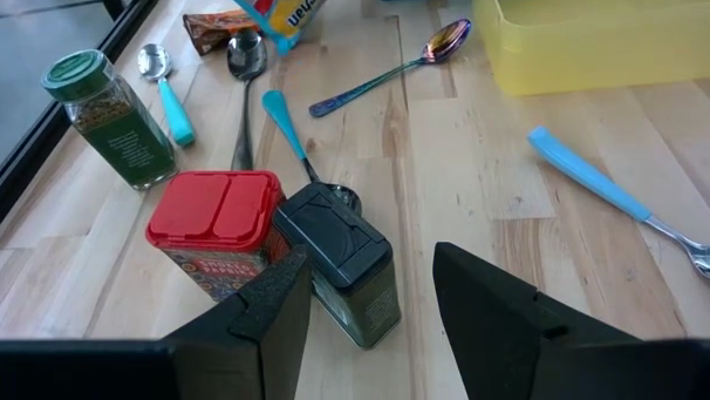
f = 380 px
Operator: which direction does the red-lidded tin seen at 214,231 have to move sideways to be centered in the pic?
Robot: Right
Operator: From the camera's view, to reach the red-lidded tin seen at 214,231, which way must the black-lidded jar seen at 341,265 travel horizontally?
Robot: Left
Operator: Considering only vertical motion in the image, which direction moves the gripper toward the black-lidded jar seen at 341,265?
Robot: Down
